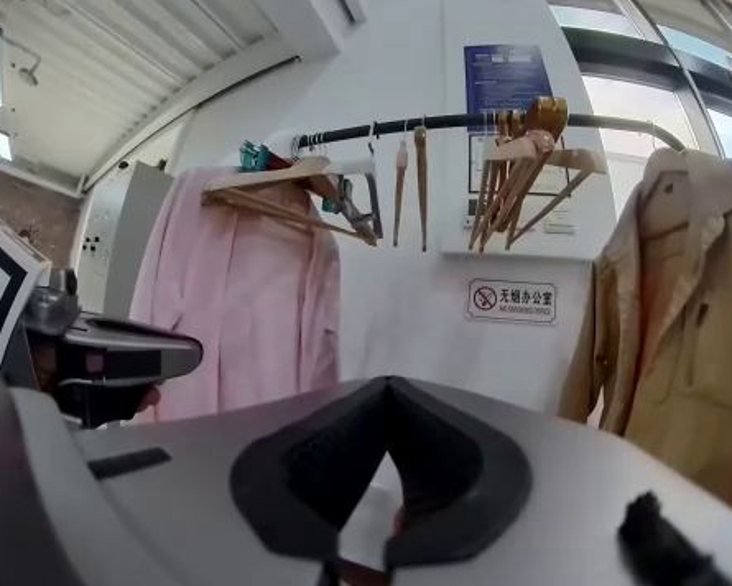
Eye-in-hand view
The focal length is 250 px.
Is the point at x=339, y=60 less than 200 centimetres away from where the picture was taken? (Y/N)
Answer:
Y.
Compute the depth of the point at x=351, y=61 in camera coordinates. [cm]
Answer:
90.2 centimetres.
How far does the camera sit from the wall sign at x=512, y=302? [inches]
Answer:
24.9 inches.
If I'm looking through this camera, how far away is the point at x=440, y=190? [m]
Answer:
0.714 metres.
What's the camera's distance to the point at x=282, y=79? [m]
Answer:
1.065 metres.
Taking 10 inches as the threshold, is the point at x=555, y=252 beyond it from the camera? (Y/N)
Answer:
Y.
